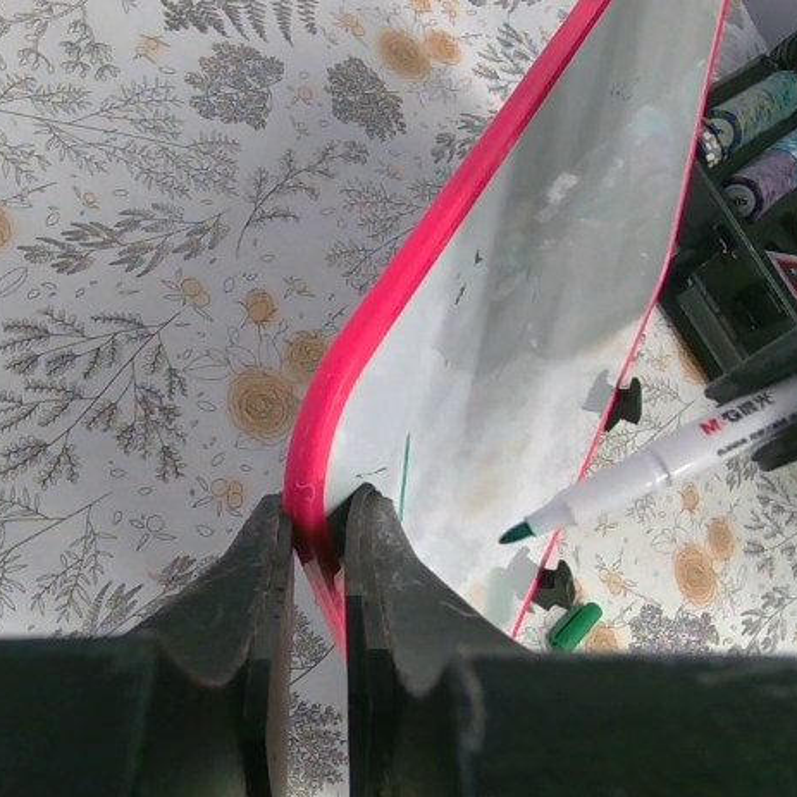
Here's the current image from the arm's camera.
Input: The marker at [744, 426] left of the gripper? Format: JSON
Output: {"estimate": false}
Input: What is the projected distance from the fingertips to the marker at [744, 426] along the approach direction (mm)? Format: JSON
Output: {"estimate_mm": 12}
